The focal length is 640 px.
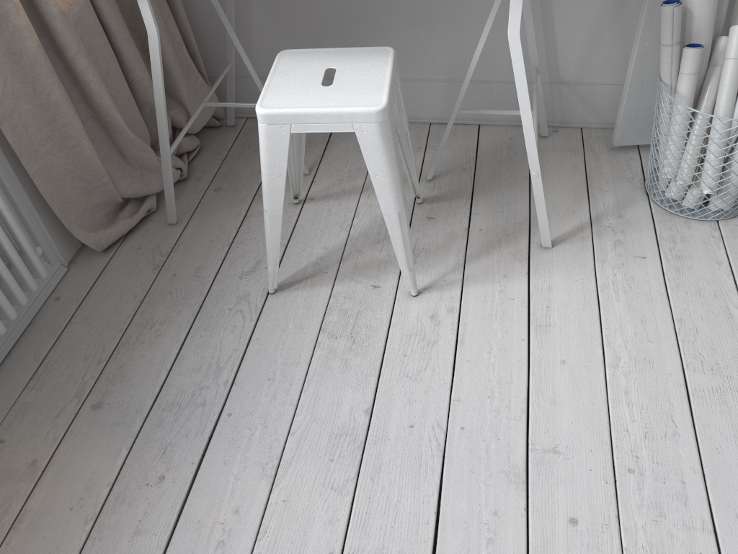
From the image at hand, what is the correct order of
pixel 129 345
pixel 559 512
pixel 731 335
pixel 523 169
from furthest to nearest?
pixel 523 169
pixel 129 345
pixel 731 335
pixel 559 512

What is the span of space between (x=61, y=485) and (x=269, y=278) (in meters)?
0.68

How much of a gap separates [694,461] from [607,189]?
3.00 ft

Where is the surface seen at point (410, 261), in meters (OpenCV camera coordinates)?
(0.11, -0.03, 1.64)

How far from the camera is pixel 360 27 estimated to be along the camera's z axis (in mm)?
2104

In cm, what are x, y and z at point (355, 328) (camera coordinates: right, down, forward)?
(-3, 14, 163)

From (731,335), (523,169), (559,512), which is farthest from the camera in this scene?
(523,169)

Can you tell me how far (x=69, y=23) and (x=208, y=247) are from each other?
2.24 ft

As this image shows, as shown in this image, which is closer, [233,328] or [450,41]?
[233,328]

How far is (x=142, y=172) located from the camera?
77.9 inches

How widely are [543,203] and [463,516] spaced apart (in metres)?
0.84

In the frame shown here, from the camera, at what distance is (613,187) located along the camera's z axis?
1960 millimetres

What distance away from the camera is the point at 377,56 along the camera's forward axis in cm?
155

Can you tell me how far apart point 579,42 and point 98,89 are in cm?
144

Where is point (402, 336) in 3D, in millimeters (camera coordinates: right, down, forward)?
(84, 155, 1604)

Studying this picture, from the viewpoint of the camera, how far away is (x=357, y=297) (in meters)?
1.71

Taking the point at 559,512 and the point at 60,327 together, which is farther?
the point at 60,327

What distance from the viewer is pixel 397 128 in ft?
5.83

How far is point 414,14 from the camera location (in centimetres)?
204

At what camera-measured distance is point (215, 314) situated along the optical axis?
1.71 meters

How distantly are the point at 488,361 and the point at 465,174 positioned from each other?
29.5 inches

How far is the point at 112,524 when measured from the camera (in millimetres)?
1310

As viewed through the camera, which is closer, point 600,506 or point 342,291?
point 600,506
